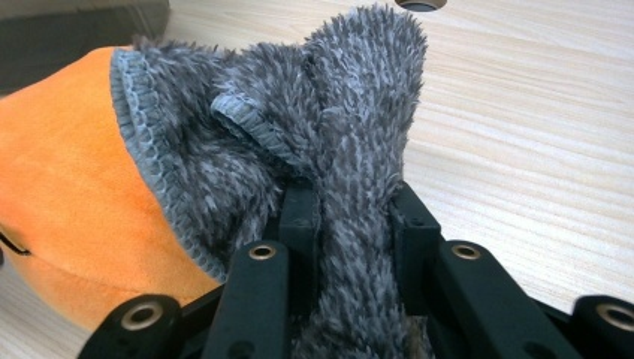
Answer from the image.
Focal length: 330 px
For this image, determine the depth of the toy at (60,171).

12.7cm, roughly.

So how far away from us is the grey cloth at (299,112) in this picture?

The camera is 9.3cm from the grey cloth at (299,112).

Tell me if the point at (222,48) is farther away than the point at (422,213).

Yes

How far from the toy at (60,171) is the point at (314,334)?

Estimated: 11.9cm.

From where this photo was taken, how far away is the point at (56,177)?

About 12.7cm from the camera.

